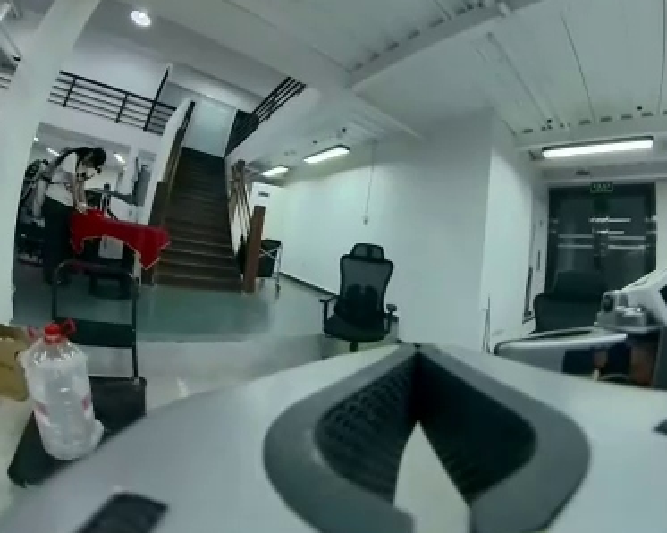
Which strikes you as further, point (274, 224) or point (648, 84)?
point (274, 224)

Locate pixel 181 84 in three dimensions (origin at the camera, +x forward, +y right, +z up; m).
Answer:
(7.256, -5.130, 5.264)

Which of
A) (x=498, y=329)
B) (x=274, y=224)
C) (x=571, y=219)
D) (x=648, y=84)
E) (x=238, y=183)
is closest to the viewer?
(x=648, y=84)

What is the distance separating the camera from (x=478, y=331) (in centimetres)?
242.3

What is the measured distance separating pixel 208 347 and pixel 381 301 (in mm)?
1514

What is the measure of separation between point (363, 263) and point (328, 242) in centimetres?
217.4

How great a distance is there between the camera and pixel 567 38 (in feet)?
3.273

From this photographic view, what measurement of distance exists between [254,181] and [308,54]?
454.9 cm

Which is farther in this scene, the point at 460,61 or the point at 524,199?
the point at 524,199

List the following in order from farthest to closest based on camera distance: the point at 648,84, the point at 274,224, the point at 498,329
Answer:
the point at 274,224 → the point at 498,329 → the point at 648,84

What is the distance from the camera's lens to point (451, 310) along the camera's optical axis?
8.724ft

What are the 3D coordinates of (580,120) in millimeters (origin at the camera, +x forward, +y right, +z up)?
(1845, 2635, 1551)

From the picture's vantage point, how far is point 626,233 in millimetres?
2639

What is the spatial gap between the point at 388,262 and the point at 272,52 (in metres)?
2.198

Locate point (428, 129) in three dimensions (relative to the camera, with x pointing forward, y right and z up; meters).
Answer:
(2.978, 1.137, 1.734)

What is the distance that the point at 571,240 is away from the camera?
343.7 cm

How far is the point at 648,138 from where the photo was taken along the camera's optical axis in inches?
46.70

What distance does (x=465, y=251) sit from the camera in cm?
252.8

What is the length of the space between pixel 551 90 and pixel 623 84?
69.7 cm

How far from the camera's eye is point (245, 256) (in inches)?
167.65

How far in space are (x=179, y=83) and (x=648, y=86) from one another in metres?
10.713

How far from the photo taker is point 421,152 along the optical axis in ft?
10.066

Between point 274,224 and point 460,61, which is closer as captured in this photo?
point 460,61
